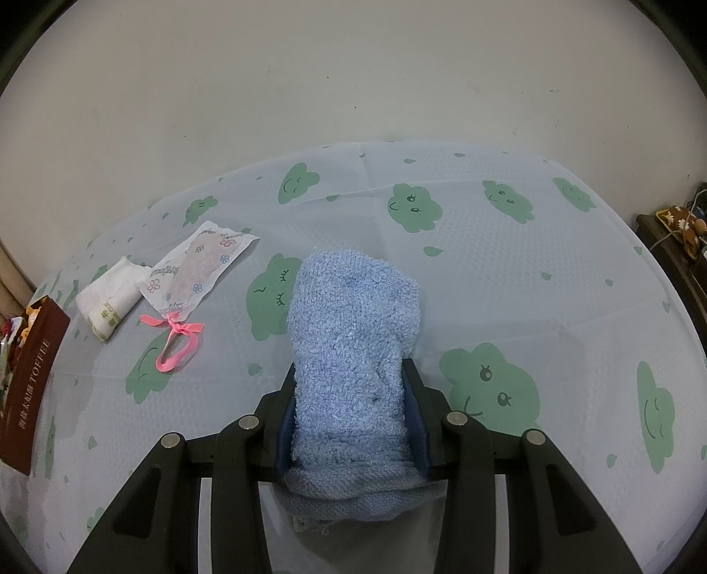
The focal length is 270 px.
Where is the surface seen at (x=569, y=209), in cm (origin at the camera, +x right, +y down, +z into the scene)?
(20.8, -8.6, 18.8)

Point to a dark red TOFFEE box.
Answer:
[31, 379]

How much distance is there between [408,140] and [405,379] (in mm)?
311

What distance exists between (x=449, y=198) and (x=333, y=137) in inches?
7.03

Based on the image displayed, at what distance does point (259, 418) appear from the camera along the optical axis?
0.249 ft

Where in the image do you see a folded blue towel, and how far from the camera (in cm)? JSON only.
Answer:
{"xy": [353, 335], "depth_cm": 9.6}

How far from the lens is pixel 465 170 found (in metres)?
0.243

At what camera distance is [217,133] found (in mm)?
275

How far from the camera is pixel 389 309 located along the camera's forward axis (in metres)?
0.107

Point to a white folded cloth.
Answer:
(110,296)

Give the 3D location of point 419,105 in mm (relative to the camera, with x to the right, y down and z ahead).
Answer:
(81, -235, 261)

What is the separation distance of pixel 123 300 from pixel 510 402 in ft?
0.960

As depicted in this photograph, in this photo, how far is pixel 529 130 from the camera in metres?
0.263

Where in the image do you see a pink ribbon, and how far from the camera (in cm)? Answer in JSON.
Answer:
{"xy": [192, 329], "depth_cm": 16.3}

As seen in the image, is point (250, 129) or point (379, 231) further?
point (250, 129)

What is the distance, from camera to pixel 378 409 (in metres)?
0.083

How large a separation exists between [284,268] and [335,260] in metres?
0.081

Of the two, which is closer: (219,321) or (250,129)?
(219,321)

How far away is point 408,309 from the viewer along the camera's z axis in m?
0.112

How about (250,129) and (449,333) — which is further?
(250,129)

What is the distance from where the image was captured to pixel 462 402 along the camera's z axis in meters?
0.110
